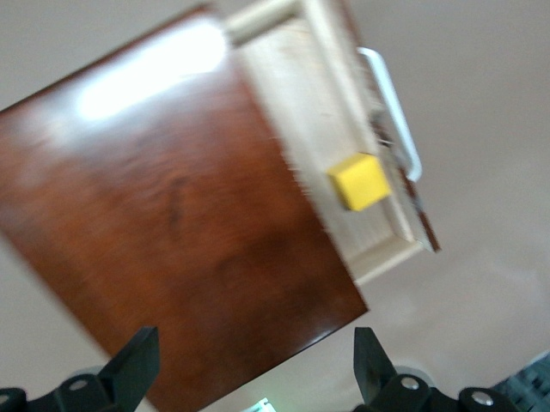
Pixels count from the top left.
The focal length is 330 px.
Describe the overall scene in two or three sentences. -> A glossy reddish-brown wooden cabinet sits on a pale surface with its drawer pulled open, showing a light wood interior with a yellow block in it. The drawer front has a white handle, and a bright light reflects off the cabinet's top. Two black gripper fingers reach in from the bottom edge of the slightly blurry picture.
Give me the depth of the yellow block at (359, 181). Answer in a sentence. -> Measured from the camera, the yellow block at (359, 181) is 0.385m away.
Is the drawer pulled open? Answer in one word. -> Yes
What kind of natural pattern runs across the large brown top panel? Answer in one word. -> Woodgrain
